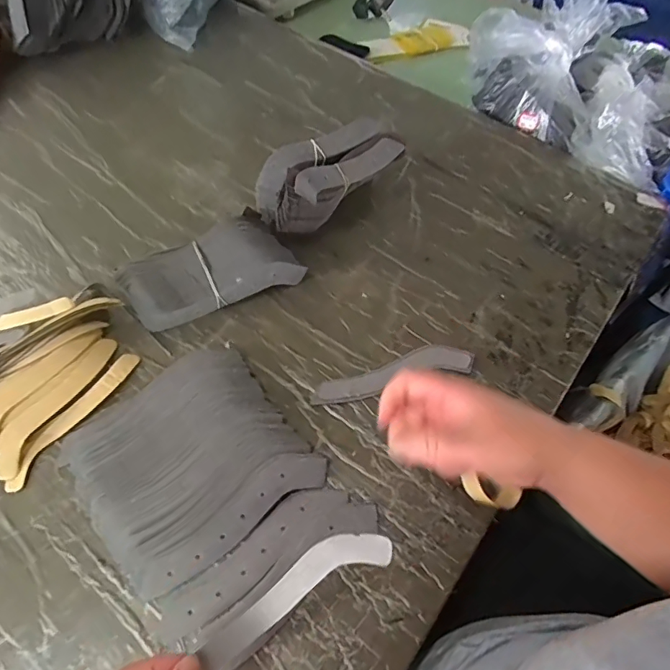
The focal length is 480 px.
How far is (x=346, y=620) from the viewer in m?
0.351

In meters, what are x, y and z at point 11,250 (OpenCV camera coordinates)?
(-0.362, -0.094, 0.538)

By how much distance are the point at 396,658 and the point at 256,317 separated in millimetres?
320

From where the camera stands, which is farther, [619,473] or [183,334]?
[183,334]

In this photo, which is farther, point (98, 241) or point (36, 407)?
point (98, 241)

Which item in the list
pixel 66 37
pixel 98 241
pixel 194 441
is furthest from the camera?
pixel 66 37

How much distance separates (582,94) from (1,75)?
0.839 meters

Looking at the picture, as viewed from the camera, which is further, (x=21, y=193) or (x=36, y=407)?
(x=21, y=193)

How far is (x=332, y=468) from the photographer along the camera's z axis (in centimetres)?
41.2

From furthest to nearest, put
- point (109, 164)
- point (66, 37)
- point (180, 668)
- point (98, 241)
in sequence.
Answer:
point (66, 37)
point (109, 164)
point (98, 241)
point (180, 668)

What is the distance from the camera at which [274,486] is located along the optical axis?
0.391m

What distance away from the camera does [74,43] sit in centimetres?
75.3

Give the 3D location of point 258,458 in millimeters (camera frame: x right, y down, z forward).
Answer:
(-63, 102, 395)

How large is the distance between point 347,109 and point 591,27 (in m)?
0.365

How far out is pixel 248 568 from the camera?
365mm

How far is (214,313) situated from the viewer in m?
0.500

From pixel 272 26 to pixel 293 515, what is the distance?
80.5 cm

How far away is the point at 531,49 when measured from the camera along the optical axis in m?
0.683

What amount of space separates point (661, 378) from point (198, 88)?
0.795 metres

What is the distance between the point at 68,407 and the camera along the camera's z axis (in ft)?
1.401

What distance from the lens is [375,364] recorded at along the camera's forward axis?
472 millimetres

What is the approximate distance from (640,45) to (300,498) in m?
0.847

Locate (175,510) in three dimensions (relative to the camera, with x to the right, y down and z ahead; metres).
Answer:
(-0.125, 0.138, 0.376)
